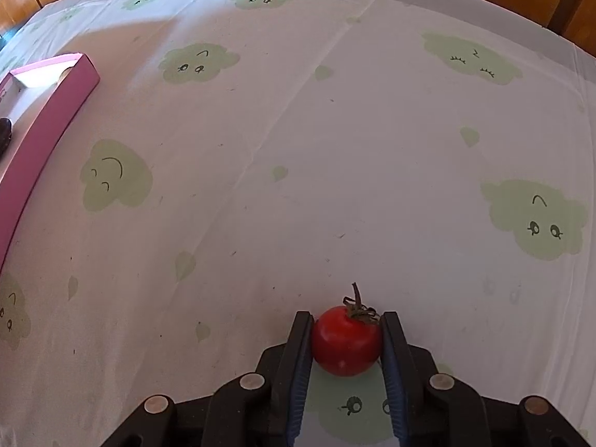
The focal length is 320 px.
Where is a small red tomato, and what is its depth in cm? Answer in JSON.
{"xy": [348, 331], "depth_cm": 10.5}
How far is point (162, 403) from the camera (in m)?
0.06
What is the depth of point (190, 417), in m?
0.07
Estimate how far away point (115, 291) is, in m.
0.12
